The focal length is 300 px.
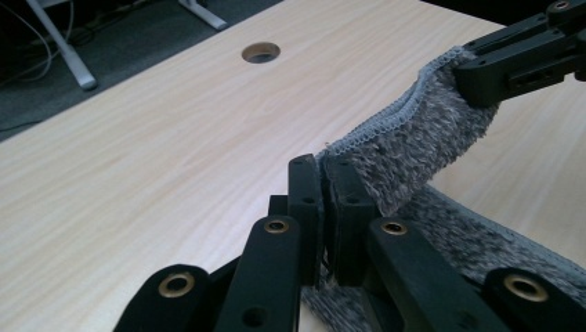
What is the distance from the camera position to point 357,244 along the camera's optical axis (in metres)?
0.080

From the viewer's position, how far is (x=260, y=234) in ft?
0.230

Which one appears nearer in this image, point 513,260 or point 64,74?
point 513,260

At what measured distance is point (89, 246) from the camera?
0.231 meters

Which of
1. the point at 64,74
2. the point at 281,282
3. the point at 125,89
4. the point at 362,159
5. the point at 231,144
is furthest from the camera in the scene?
the point at 64,74

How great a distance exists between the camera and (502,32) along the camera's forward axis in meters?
0.145

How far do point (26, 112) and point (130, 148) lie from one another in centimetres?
155.8

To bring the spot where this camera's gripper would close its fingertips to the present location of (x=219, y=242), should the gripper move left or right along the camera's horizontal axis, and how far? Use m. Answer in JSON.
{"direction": "left", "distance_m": 0.066}

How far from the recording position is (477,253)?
0.670 feet

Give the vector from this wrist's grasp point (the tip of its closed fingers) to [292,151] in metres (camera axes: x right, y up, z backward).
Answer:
(-0.010, 0.021, -0.167)

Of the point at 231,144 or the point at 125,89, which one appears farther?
the point at 125,89

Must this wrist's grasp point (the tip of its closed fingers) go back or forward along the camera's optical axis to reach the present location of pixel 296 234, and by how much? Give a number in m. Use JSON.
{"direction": "back", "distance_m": 0.044}

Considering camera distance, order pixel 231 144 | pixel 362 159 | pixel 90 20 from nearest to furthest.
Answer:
1. pixel 362 159
2. pixel 231 144
3. pixel 90 20

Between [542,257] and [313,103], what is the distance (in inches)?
9.04

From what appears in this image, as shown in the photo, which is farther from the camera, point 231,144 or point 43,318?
point 231,144

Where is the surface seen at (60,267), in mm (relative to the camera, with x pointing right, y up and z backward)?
(-174, -75, -222)

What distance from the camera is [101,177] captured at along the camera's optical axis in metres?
0.274

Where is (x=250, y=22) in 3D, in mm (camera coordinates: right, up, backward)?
(-62, 211, -440)

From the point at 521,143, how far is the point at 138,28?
215.5cm

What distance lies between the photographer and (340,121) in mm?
301

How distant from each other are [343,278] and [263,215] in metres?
0.162

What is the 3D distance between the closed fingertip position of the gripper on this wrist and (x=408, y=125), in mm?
42

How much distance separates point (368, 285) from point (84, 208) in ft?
0.865

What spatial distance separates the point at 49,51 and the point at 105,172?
1.959 metres

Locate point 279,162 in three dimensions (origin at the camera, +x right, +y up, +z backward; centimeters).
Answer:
(-1.2, 0.3, -27.2)

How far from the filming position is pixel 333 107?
0.315 m

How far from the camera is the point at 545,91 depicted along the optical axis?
1.026ft
